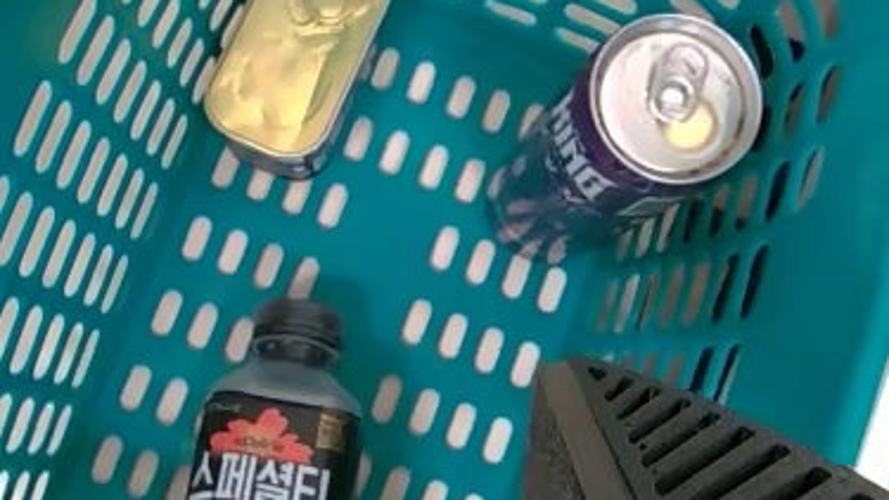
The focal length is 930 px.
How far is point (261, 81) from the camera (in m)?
0.389
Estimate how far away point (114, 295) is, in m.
0.400
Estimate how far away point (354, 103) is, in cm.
43.8
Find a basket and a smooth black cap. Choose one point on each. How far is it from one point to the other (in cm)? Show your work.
Basket: at (48, 223), depth ≈ 32.7 cm
Smooth black cap: at (280, 318), depth ≈ 38.5 cm
Difference across the image ≈ 8.7 cm
Depth difference = 38.5 - 32.7 = 5.8 cm
Distance = √(difference across the image² + depth difference²) = √(8.7² + 5.8²) = 10.5 cm
